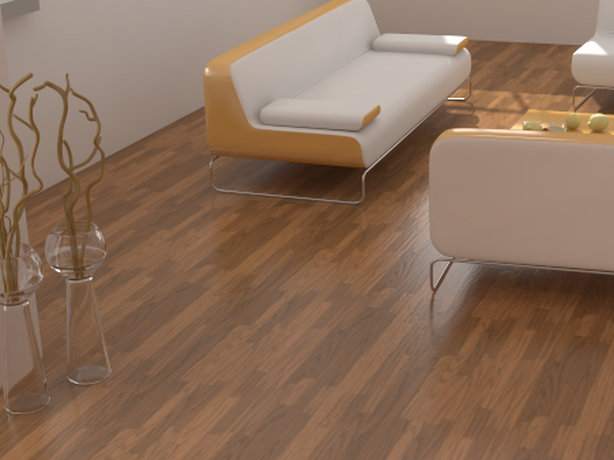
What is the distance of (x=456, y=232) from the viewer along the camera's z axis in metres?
4.59

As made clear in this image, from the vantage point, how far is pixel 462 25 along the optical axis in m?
9.15

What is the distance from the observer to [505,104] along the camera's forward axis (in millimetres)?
7359

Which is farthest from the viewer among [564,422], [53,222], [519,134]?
[53,222]

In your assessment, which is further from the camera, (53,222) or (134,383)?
(53,222)

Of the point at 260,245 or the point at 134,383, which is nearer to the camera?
the point at 134,383

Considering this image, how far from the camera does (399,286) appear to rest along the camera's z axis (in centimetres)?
482

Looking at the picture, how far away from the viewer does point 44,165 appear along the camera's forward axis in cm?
614

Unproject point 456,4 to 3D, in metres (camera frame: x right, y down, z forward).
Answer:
(1.14, -1.72, 9.11)

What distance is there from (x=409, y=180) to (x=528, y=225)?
1631 millimetres

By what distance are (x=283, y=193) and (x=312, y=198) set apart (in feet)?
0.52

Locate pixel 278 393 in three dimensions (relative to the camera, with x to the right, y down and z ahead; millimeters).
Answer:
(-94, 542, 4037)

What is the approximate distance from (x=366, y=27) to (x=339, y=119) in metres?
1.82

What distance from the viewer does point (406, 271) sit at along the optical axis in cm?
496

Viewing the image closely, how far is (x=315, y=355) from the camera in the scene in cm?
429

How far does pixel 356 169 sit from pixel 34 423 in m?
2.76

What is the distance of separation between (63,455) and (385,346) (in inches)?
47.7

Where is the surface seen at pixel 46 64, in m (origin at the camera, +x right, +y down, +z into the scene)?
(-1.30, -0.83, 6.06)

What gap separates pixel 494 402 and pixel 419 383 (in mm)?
274

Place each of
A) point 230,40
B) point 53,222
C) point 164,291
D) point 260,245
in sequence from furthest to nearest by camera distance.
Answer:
point 230,40
point 53,222
point 260,245
point 164,291

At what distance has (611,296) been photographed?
4.65m

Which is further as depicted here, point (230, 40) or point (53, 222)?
point (230, 40)

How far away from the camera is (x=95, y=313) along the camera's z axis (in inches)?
162
